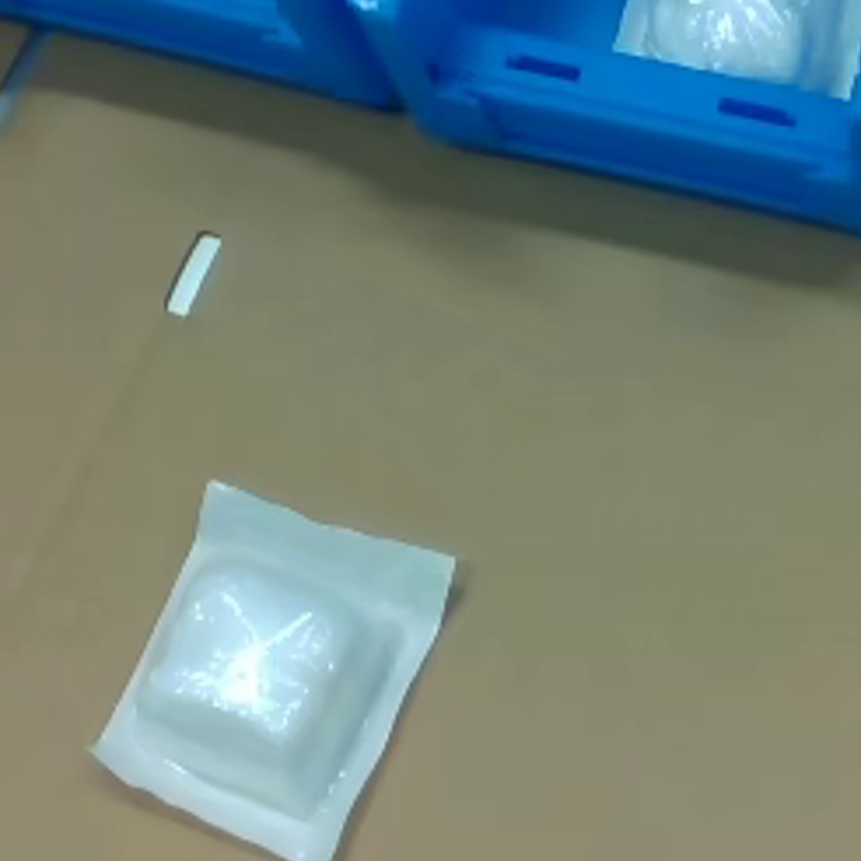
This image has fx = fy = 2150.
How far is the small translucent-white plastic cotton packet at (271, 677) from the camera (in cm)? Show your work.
Real size ≈ 8.0 cm
Endpoints: (209, 822), (336, 529)
Apparent size = √((336 - 209)² + (822 - 529)²) = 319 px
Distance from the camera = focal length · real size / apparent size = 2150 · 8.0 / 319 = 53.9 cm
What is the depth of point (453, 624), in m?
0.574
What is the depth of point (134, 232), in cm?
64.2
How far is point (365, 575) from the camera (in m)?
0.572
